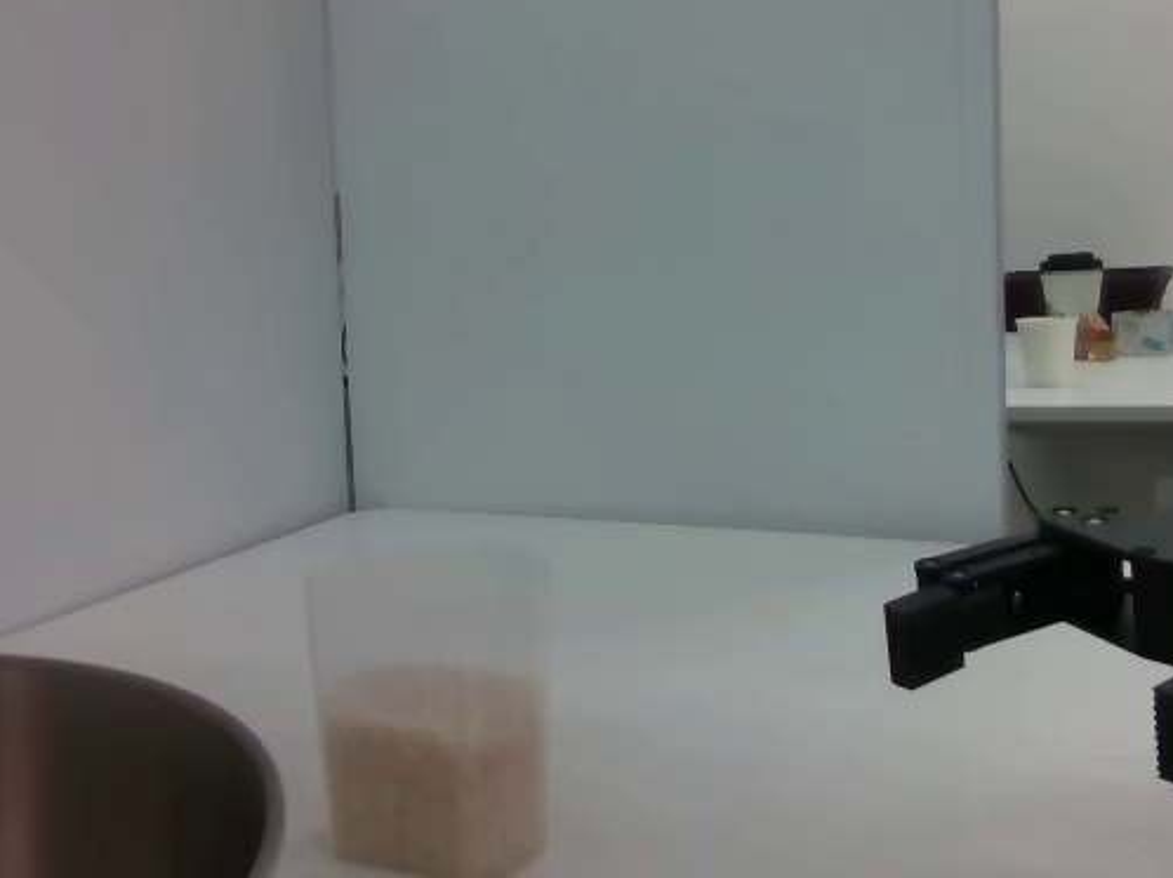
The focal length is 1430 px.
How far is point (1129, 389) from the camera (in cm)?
160.1
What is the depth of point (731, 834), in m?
0.408
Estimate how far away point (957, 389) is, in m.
0.751
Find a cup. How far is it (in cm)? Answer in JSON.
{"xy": [434, 709], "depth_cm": 38.3}
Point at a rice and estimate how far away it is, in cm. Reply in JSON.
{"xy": [434, 768], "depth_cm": 38.1}
